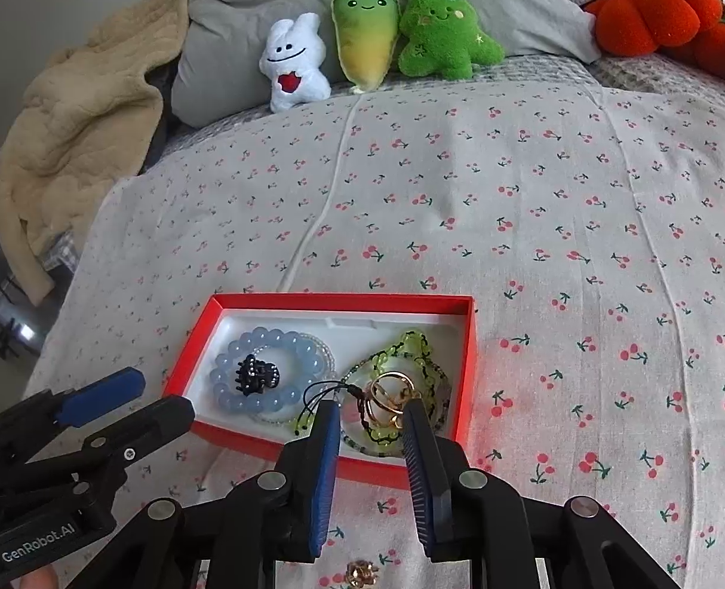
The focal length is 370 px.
### At what distance from the camera does the surface at column 74, row 249 appear?
roughly 68.6 cm

### At what distance from the camera does the surface at column 126, row 251 appear?
roughly 50.4 cm

### At what distance from the camera does the surface at column 261, row 502 appear?
roughly 6.6 cm

